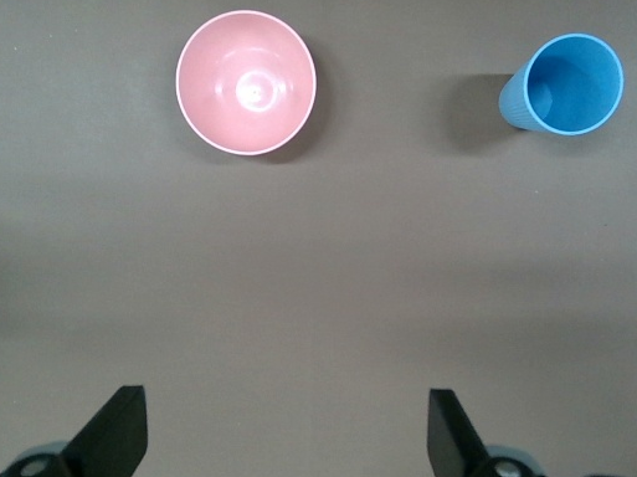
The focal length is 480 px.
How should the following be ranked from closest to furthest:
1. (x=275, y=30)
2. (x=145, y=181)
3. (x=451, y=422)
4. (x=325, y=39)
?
(x=451, y=422)
(x=275, y=30)
(x=325, y=39)
(x=145, y=181)

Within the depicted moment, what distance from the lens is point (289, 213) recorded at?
526 millimetres

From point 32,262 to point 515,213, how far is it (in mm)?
542

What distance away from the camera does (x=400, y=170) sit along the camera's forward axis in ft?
1.682

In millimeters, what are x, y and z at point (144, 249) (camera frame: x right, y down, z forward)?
(-194, 12, 540)

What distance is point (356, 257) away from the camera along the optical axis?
52.9 cm

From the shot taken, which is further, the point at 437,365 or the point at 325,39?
the point at 437,365

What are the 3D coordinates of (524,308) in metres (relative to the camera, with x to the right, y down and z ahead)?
(0.227, 0.077, 0.528)

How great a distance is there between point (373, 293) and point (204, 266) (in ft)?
0.624

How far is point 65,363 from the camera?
56.5cm

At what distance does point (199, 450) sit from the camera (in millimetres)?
572

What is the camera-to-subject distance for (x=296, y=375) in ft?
1.813

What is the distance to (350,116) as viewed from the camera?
50.7cm

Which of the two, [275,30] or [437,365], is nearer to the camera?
[275,30]

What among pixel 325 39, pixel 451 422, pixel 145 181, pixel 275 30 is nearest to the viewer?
pixel 451 422

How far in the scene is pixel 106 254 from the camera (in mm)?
543

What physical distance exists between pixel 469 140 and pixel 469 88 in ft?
0.178

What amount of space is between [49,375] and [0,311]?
0.307 feet

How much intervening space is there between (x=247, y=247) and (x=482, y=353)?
11.29 inches

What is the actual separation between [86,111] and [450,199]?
1.336 ft

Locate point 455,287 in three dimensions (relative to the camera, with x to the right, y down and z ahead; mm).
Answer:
(150, 54, 528)

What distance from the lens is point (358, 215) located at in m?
0.522
